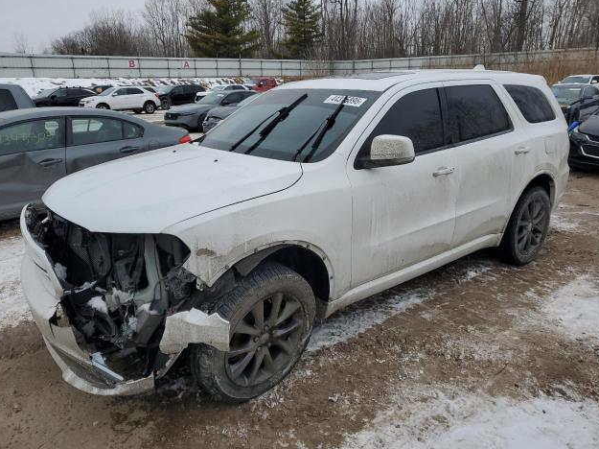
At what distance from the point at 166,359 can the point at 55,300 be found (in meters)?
0.68

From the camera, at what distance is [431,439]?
2.49m

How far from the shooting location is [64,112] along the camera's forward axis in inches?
242

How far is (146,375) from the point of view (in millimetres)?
2380

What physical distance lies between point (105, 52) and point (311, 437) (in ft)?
227

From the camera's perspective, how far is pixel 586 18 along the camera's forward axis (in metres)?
46.7

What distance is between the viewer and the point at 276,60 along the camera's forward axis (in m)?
50.5

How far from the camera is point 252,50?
59.0m

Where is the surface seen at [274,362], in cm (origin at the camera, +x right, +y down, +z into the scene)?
(-15, 83, 286)

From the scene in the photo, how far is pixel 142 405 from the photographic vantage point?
2784 mm

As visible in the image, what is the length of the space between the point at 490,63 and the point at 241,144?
40924mm

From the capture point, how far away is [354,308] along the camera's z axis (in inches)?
153

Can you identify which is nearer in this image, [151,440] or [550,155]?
[151,440]

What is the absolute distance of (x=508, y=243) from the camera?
4.53 meters

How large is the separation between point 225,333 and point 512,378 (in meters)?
1.87

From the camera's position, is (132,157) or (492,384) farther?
(132,157)

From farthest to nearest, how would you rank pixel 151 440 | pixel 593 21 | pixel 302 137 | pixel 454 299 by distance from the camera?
pixel 593 21 → pixel 454 299 → pixel 302 137 → pixel 151 440

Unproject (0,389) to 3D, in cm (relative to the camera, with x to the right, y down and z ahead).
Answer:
(-186, 103, 293)

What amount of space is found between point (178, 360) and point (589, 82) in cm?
2234

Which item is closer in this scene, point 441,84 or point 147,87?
point 441,84

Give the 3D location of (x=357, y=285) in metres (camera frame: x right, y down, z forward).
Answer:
(0.39, 0.41, 3.18)

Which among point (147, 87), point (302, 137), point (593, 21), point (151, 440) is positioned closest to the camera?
point (151, 440)

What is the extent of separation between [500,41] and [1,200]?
52423 millimetres
